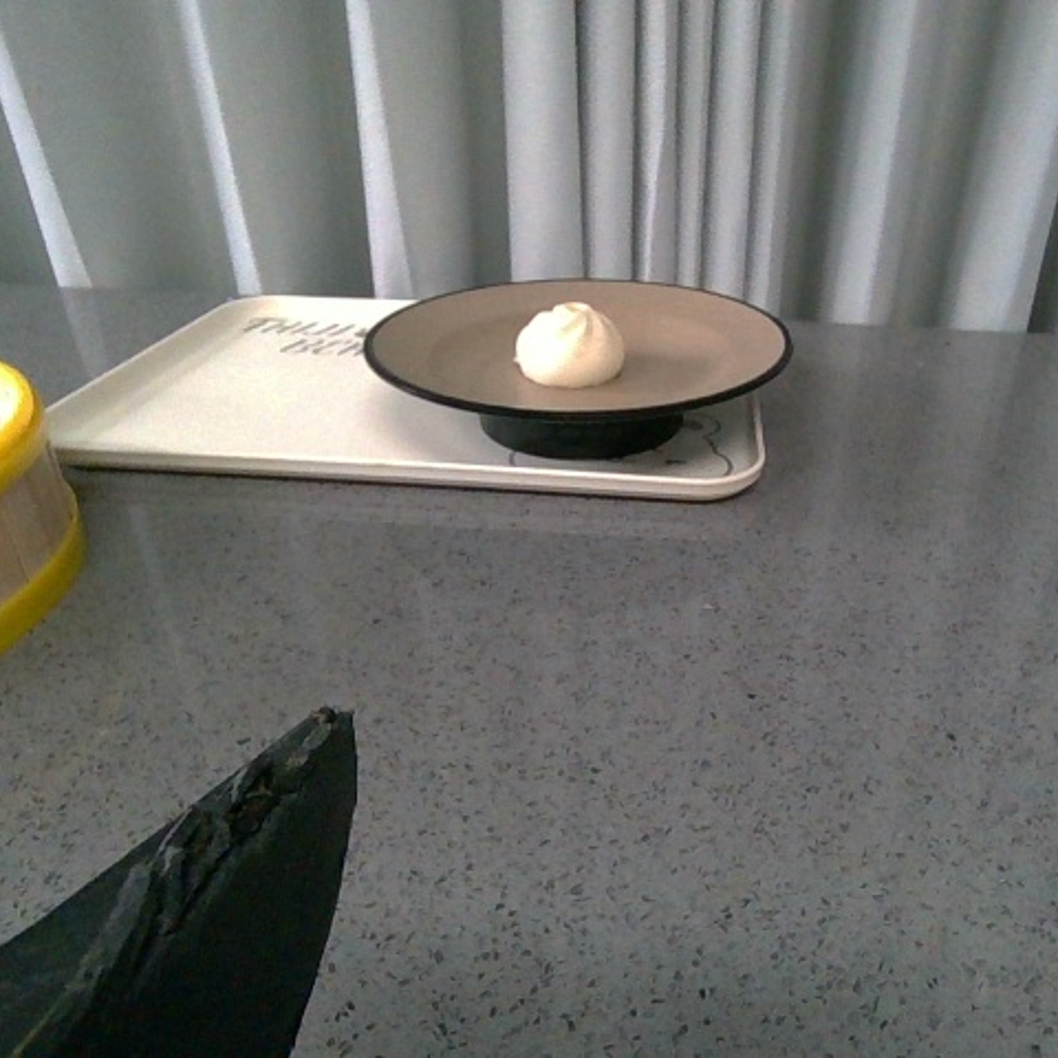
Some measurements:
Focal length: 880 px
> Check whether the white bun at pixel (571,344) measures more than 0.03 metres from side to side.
Yes
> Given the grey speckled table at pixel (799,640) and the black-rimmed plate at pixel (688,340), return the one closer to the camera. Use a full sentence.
Comparing how far the grey speckled table at pixel (799,640) and the black-rimmed plate at pixel (688,340) are from the camera, the nearer is the grey speckled table.
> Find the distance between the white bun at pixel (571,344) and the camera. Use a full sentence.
Seen from the camera, the white bun at pixel (571,344) lies at a depth of 45.6 centimetres.
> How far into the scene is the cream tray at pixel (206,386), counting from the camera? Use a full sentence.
The depth of the cream tray at pixel (206,386) is 54.1 centimetres.
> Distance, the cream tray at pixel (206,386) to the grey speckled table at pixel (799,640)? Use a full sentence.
Measured in 3D, the distance from the cream tray at pixel (206,386) to the grey speckled table at pixel (799,640) is 41.0 centimetres.
